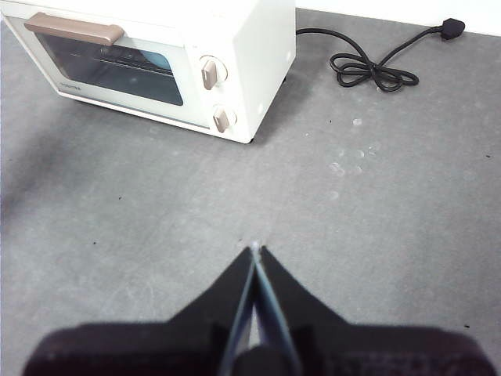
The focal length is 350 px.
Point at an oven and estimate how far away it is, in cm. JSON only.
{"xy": [168, 59], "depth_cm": 43.4}
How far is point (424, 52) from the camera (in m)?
0.628
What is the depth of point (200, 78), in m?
0.433
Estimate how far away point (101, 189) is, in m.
0.525
